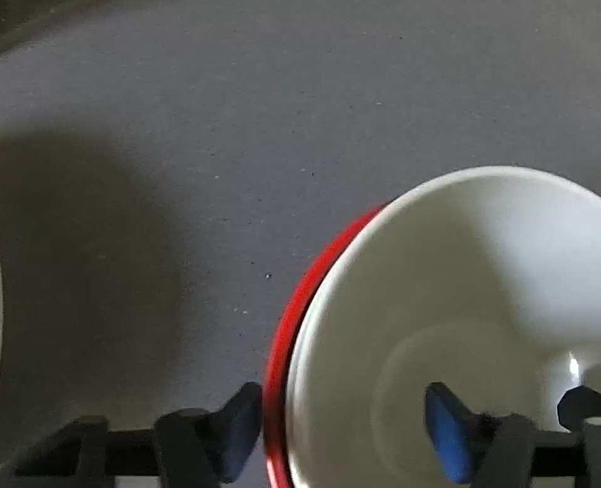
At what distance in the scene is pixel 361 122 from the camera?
0.26 metres

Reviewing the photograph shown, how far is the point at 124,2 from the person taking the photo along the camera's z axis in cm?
26.7

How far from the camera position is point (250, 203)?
231mm

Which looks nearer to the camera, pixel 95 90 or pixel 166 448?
pixel 166 448

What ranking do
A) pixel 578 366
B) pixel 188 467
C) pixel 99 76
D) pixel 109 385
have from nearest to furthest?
pixel 188 467 → pixel 578 366 → pixel 109 385 → pixel 99 76

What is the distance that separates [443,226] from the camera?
0.454 feet

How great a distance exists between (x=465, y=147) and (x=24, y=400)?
0.28 meters

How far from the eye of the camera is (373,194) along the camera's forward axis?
24.2 centimetres

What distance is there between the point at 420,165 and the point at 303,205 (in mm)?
72

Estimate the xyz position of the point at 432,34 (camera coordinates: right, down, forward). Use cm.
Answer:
(8.9, -14.9, 29.3)

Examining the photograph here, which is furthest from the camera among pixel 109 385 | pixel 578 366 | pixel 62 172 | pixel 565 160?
pixel 565 160

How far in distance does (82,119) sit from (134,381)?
145mm

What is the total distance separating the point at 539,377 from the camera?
0.572 ft

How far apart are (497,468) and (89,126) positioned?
0.25 m

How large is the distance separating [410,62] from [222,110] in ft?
0.41

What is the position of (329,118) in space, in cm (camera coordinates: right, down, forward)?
(1.5, -7.1, 25.4)

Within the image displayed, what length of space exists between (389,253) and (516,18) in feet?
1.00

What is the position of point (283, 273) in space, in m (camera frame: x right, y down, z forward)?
(-0.008, 0.014, 0.221)

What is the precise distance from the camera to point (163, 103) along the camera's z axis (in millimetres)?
244

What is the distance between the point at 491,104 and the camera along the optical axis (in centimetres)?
27.9

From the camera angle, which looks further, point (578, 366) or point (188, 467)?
point (578, 366)

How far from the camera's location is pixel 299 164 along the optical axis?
0.24m

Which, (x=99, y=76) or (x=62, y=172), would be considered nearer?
(x=62, y=172)
